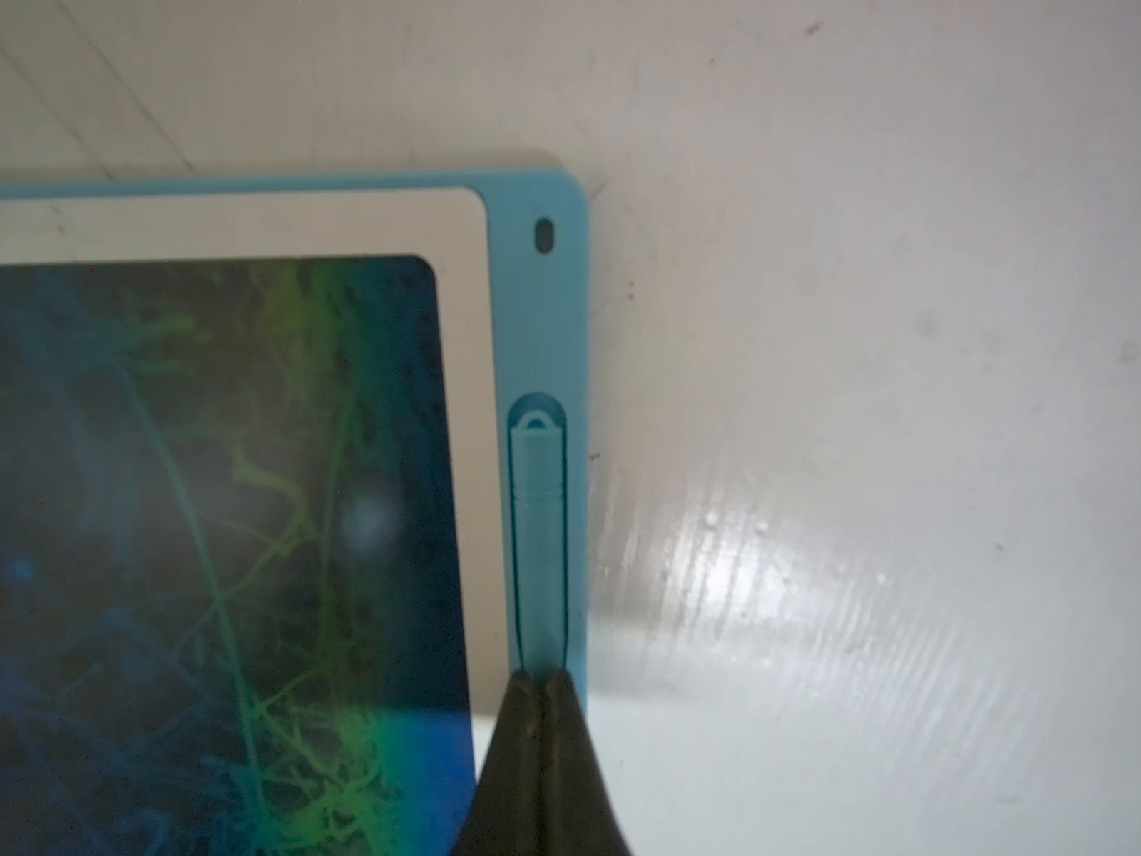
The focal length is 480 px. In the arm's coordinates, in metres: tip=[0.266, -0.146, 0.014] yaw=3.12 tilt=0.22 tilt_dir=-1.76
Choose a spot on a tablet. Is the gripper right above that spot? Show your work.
Tablet: pixel (194, 414)
Where the gripper would land: (539, 673)
Error right in the image ≈ -0.057 m
Error up in the image ≈ 0.055 m
Image right, in the arm's axes = (cos(yaw), sin(yaw)) = (cos(3.12), sin(3.12)) = (-1.000, 0.022)
Image up, in the arm's axes = (-sin(yaw), cos(yaw)) = (-0.022, -1.000)
Move = error right × image right + error up × image up = -0.057 × (-1.000, 0.022) + 0.055 × (-0.022, -1.000) = (0.056, -0.056) m
Target = tip + move = (0.266, -0.146) + (0.056, -0.056) = (0.322, -0.202) m
Distance to move = √(0.056² + (-0.056)²) = 0.079 m
Lined up (within 0.02 m)? 0.079 ≥ 0.02, so no
